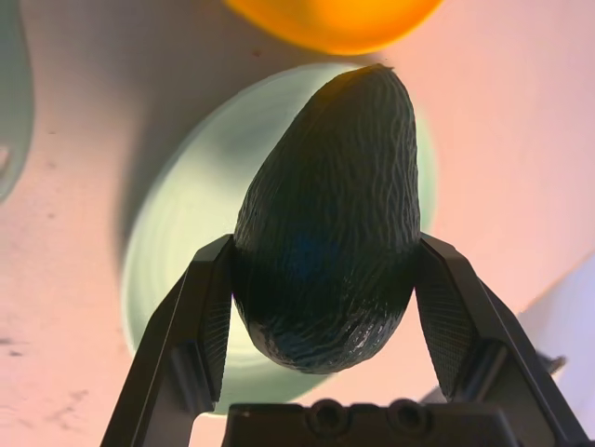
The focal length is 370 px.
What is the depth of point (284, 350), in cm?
10.7
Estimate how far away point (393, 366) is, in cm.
35.6
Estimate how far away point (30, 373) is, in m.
0.163
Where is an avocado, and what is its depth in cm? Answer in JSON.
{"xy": [327, 235], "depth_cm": 9.3}
